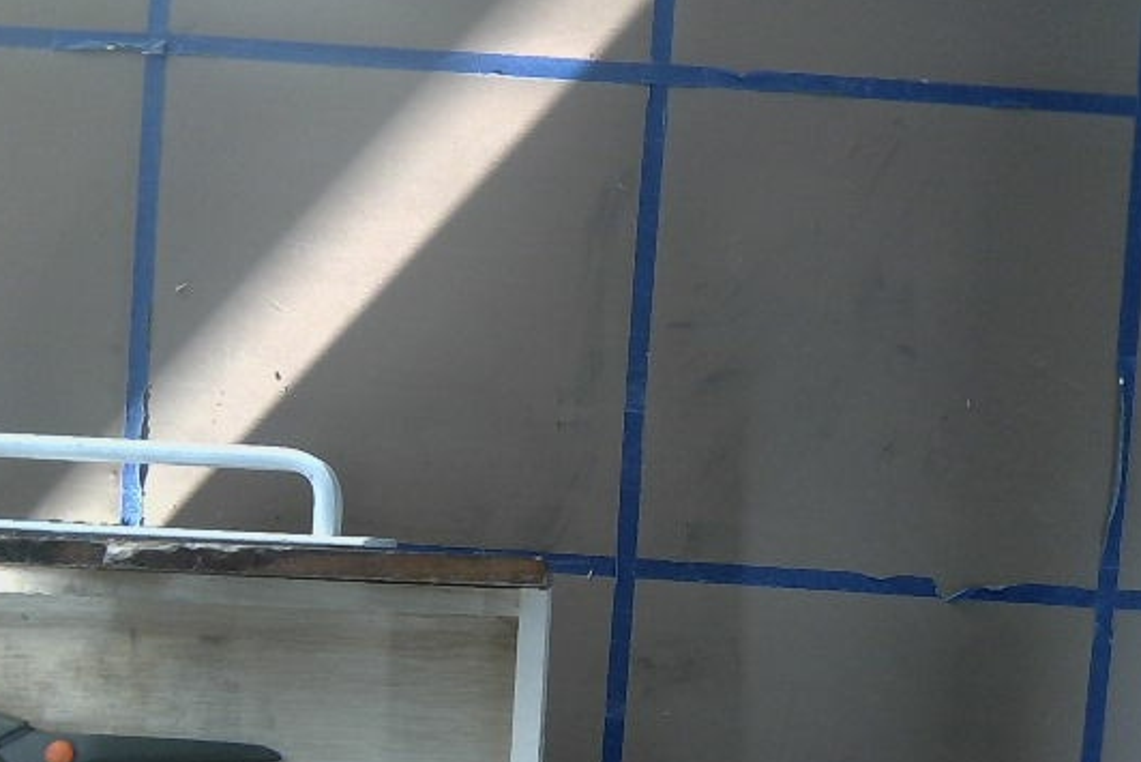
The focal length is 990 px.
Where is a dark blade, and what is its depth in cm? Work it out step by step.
Position in the image: (37, 750)
Edges: (1, 753), (260, 746)
Size in the image = sqrt((260 - 1)**2 + (753 - 746)**2) = 259 px
Actual size ~ 9.4 cm
Distance = focal length * actual size / size in the image = 990 * 9.4 / 259 = 35.9 cm
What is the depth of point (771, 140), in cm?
47.9
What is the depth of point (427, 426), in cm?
48.5
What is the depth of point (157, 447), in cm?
40.5
